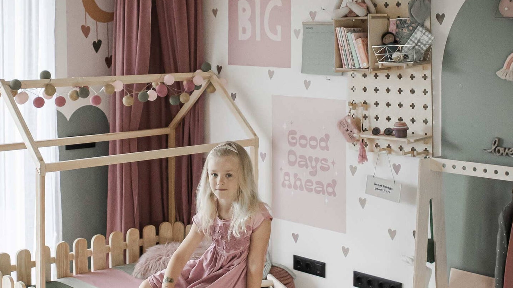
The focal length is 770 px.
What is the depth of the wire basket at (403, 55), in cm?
320.1
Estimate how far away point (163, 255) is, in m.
3.86
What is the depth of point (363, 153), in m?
3.52
